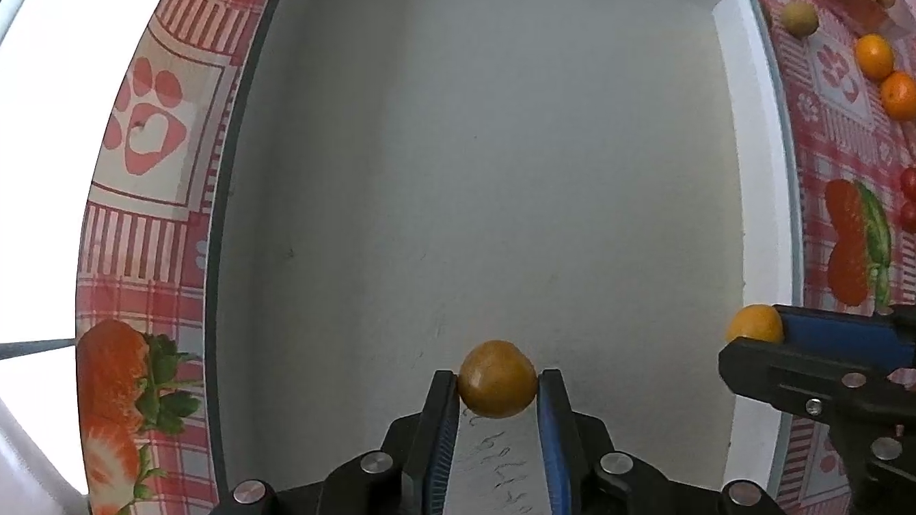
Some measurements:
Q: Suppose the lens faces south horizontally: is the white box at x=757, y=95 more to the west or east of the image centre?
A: West
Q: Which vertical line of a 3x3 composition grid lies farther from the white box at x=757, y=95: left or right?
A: Left
